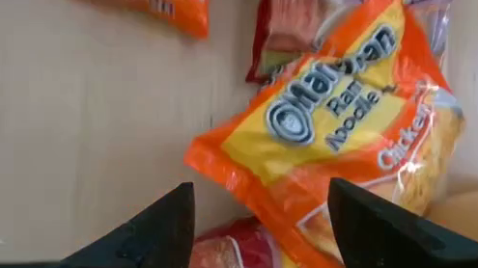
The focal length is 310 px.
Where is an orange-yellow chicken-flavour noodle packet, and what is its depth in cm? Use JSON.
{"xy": [355, 118], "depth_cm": 14.5}
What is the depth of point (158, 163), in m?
0.162
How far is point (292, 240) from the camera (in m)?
0.146
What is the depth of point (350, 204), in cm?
8.7
